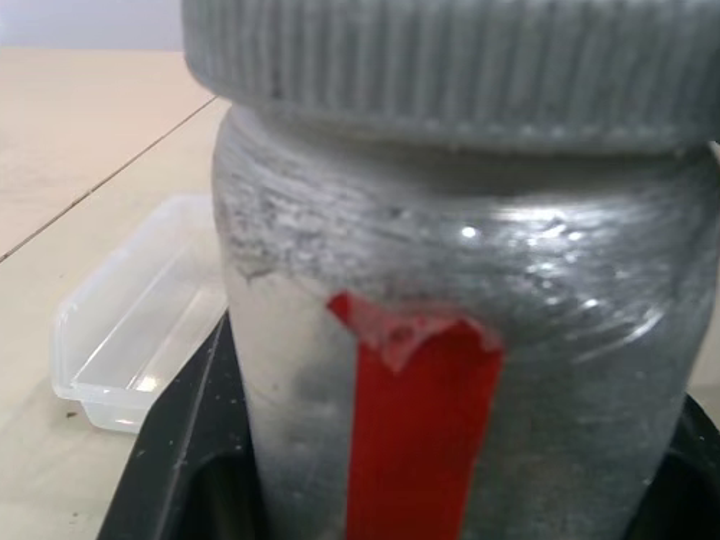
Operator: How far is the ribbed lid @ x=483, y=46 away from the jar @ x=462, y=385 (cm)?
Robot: That's roughly 3.2 cm.
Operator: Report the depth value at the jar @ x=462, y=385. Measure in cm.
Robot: 5.8 cm, roughly.
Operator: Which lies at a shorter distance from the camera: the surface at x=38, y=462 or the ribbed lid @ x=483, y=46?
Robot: That would be the ribbed lid @ x=483, y=46.
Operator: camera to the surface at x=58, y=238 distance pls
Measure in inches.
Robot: 13.2 in, roughly.
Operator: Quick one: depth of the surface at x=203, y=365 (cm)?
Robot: That's 7.0 cm.
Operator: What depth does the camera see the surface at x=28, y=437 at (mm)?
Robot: 210 mm from the camera.
